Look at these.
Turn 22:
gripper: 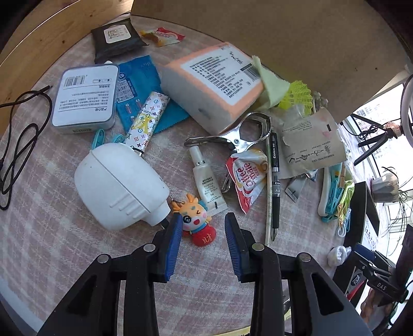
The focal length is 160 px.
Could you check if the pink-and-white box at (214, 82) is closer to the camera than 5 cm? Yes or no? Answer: no
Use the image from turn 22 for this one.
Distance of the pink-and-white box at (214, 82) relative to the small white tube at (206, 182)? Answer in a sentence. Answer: The small white tube at (206, 182) and the pink-and-white box at (214, 82) sit about 9.0 cm from each other.
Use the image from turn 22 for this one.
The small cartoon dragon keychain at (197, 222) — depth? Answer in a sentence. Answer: Seen from the camera, the small cartoon dragon keychain at (197, 222) lies at a depth of 12.3 cm.
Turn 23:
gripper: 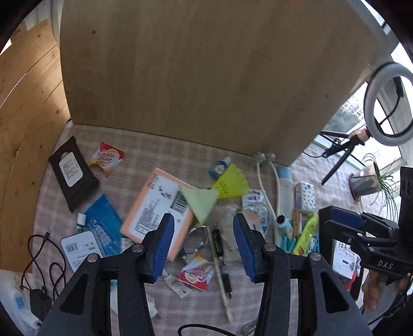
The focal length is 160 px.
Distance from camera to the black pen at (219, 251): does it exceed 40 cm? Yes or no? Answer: no
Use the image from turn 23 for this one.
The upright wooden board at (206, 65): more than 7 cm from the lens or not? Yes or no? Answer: yes
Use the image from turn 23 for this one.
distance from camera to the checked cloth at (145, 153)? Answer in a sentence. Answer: The distance between the lens and the checked cloth at (145, 153) is 28.5 cm.
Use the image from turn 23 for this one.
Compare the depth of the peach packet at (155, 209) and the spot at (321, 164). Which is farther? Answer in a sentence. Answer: Of the peach packet at (155, 209) and the spot at (321, 164), the camera is farther from the spot at (321, 164).
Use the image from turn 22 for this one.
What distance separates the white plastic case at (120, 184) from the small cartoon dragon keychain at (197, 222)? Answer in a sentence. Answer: From the white plastic case at (120, 184) to the small cartoon dragon keychain at (197, 222) it is 6.8 cm.
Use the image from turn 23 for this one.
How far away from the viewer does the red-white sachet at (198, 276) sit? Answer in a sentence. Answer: From the lens, the red-white sachet at (198, 276) is about 22.4 cm away.
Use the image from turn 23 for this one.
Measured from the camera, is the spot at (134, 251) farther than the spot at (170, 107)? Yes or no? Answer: no
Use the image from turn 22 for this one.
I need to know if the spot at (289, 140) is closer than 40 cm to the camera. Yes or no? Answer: yes
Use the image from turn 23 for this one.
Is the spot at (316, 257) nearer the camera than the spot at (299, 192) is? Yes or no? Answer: yes
